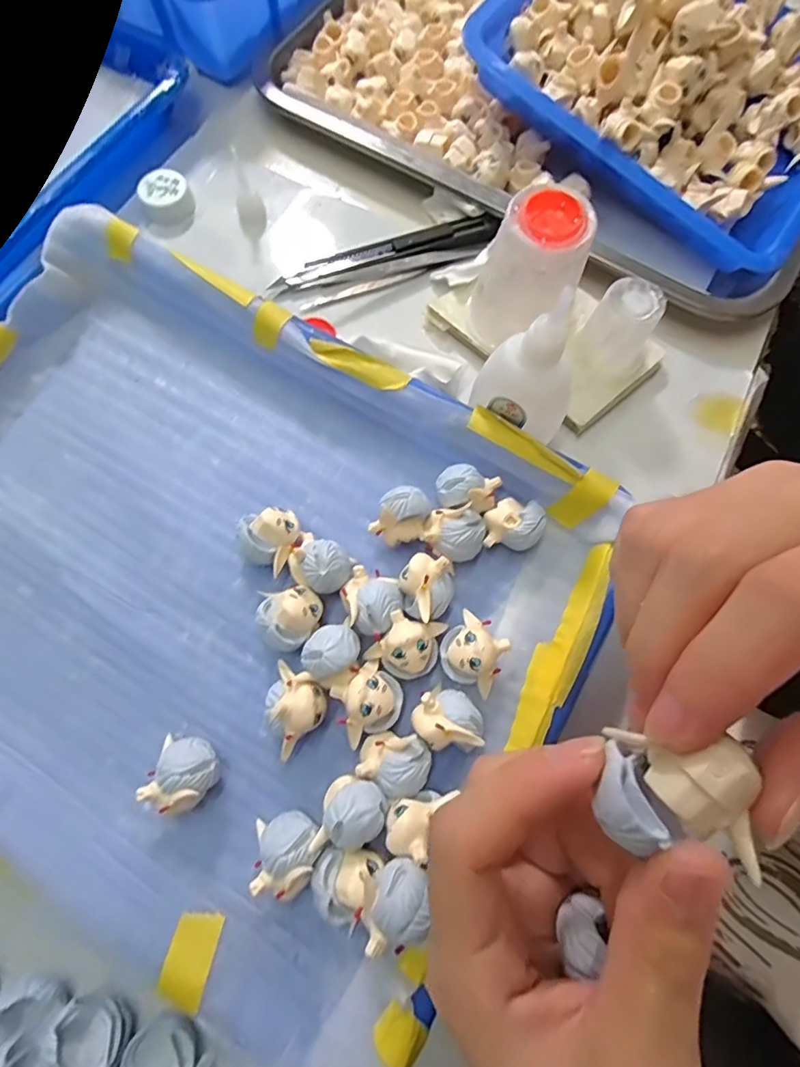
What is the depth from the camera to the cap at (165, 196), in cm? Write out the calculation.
Edges: (136, 196), (194, 197)
Physical size across the view ≈ 3.4 cm
Size in the image = √((194 − 136)² + (197 − 196)²) = 58 px
Focal length ≈ 510 px
Distance = focal length × physical size / size in the image = 510 × 3.4 / 58 = 29.9 cm
